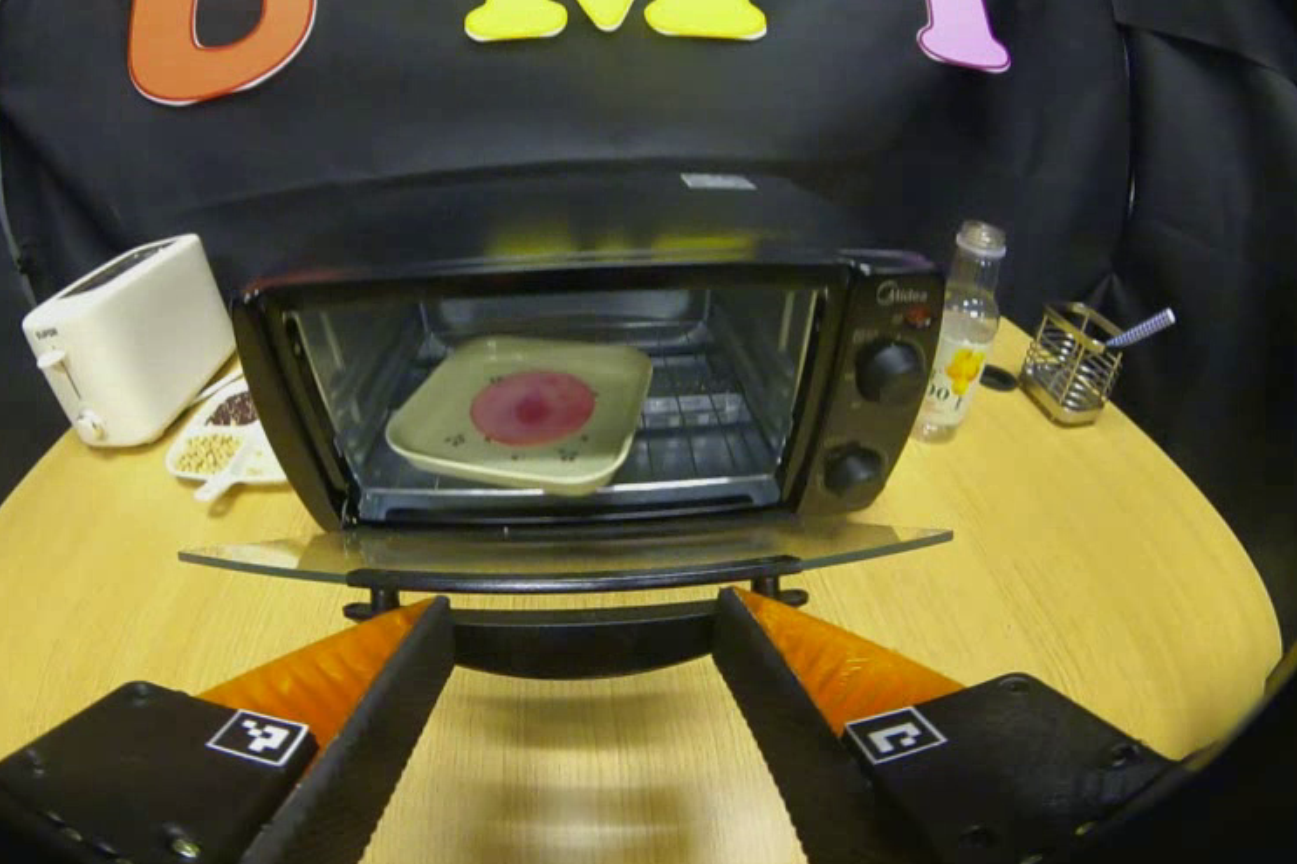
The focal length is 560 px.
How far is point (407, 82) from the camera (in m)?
0.505
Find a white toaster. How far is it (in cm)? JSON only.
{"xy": [133, 344], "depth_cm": 35.6}
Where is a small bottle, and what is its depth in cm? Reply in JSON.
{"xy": [980, 248], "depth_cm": 30.4}
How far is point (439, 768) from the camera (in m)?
0.184
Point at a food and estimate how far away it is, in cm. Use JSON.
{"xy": [536, 405], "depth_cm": 34.0}
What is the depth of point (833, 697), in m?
0.085
